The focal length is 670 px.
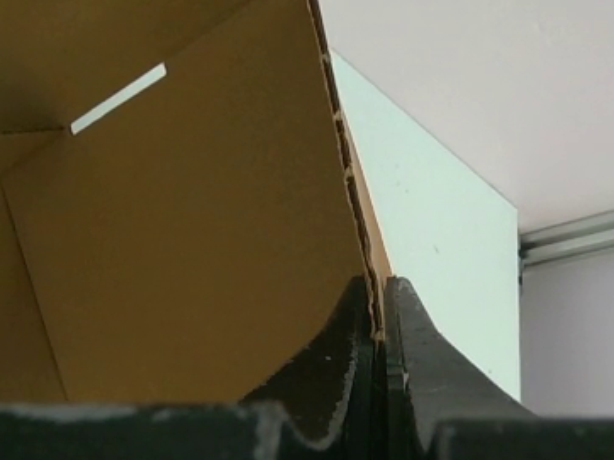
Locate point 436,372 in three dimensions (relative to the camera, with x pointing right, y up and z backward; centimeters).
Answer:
(1.8, -1.9, -8.9)

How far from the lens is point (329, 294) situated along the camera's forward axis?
175mm

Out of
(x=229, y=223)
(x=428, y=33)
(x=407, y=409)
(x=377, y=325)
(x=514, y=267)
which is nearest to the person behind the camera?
(x=407, y=409)

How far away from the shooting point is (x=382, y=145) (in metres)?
0.489

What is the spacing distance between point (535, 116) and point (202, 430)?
51.4cm

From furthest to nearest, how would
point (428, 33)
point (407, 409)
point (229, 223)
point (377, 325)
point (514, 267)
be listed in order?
1. point (514, 267)
2. point (428, 33)
3. point (229, 223)
4. point (377, 325)
5. point (407, 409)

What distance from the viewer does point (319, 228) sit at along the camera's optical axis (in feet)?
0.567

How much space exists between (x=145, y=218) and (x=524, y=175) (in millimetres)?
435

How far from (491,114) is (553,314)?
0.234 metres

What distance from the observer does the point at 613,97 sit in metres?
0.471

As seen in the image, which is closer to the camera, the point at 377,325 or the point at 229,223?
the point at 377,325

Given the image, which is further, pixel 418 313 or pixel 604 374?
pixel 604 374

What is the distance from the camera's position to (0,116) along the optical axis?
25.0cm

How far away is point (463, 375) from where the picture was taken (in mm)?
88

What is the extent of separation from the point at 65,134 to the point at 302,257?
0.111 meters

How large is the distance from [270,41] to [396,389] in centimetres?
11.4

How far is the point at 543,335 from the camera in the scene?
0.629 meters

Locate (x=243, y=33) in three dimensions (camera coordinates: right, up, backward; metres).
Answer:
(-0.016, 0.052, -0.178)

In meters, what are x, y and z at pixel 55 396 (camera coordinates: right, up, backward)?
(-0.097, -0.064, -0.270)

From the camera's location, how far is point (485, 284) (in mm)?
549

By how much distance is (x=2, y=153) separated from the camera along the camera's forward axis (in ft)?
0.802

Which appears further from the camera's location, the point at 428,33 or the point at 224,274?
the point at 428,33

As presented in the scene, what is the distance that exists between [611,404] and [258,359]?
1.549ft
